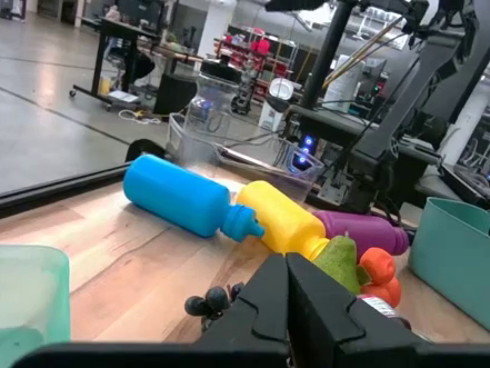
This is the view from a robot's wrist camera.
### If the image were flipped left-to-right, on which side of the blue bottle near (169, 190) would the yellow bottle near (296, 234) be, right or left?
left

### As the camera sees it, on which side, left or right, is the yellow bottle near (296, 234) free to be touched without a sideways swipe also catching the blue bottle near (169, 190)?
right

